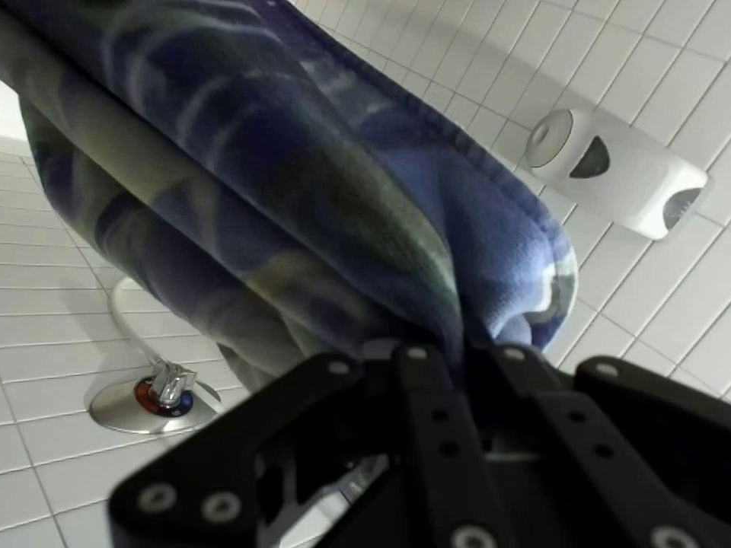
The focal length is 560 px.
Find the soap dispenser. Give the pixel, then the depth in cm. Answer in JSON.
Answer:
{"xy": [619, 174], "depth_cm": 93.3}

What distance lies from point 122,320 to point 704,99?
1.07m

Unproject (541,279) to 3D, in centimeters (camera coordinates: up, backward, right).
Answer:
(-0.2, -15.5, 4.8)

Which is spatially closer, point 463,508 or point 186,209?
point 463,508

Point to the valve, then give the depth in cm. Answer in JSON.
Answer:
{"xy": [165, 396], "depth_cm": 82.2}

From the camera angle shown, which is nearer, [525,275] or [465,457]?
[465,457]

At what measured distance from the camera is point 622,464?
87 millimetres

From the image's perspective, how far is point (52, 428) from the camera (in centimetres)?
72.8

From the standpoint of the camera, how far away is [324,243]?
0.464 feet

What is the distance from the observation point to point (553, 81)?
1.12 metres

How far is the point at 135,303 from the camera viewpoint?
1072 mm

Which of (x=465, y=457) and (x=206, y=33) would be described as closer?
(x=465, y=457)

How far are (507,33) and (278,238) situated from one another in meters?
1.20

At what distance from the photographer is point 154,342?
39.11 inches

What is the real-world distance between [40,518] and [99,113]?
0.63 meters

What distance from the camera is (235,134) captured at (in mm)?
145

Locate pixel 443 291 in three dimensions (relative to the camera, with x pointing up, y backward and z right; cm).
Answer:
(-0.4, -13.7, 1.9)

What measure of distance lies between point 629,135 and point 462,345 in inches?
36.76

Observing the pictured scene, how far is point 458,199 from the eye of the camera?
0.16 meters
